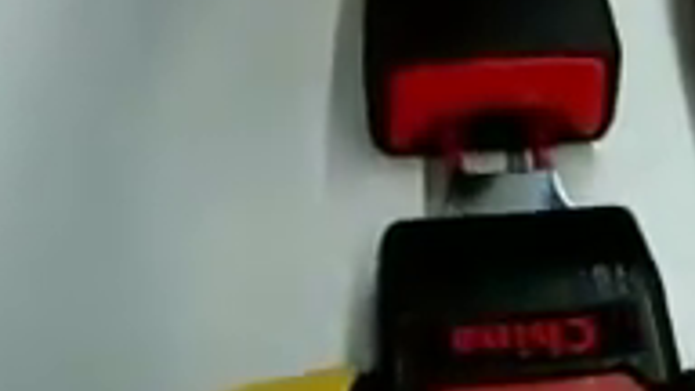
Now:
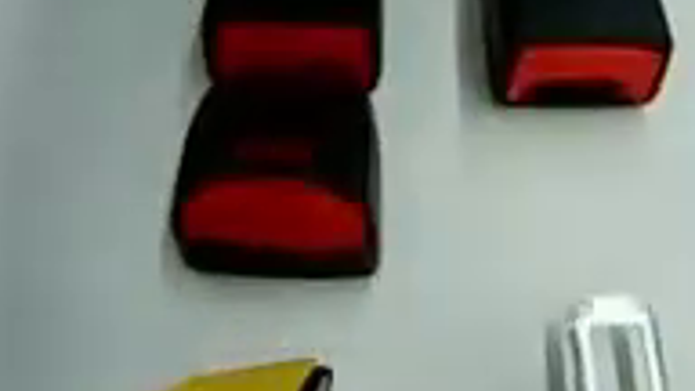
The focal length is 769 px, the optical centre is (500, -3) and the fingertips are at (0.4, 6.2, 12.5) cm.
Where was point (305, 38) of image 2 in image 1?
[515, 79]
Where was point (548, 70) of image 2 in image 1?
out of view
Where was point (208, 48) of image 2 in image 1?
[373, 102]
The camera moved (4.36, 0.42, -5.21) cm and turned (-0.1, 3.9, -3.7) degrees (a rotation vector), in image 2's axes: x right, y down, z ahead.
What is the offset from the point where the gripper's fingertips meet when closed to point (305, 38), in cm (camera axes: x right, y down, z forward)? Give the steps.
In image 1: (515, 79)
Lens distortion: small
Corrected for the turn = (515, 79) rotated by (0.1, -3.9, 3.7) degrees = (457, 77)
Disparity in x = 457 - 305 = 152 px
Pixels from centre = 457 - 500 = -43 px
Depth = (focal length * move right - pixels from centre * move ahead) / disparity = (769 * 4.36 - (-43) * (-5.21)) / 152 = (3352.84 - 224.03) / 152 = 3128.81 / 152 = 20.6 cm
Right of the camera = (x - centre x) * depth / focal length = (305 - 500) * 20.6 / 769 = -5.2 cm
Down from the camera = (y - centre y) * depth / focal length = (38 - (-3)) * 20.6 / 769 = 1.1 cm
From the fingertips = (right, down, depth) - fingertips = (-5.2, 1.1, 20.6) - (0.4, 6.2, 12.5) = (-5.6, -5.1, 8.1) cm
If I closed now, would that point be between the fingertips? no
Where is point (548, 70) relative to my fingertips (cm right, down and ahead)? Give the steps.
In image 1: out of view, so can't triangulate
Estimated depth ≈ 21.5 cm
Right of the camera = (x - centre x) * depth / focal length = (548 - 500) * 21.5 / 769 = 1.3 cm
Down from the camera = (y - centre y) * depth / focal length = (70 - (-3)) * 21.5 / 769 = 2.0 cm
From the fingertips = (right, down, depth) - fingertips = (1.3, 2.0, 21.5) - (0.4, 6.2, 12.5) = (0.9, -4.2, 9.0) cm
If I closed now, would that point be between the fingertips? no
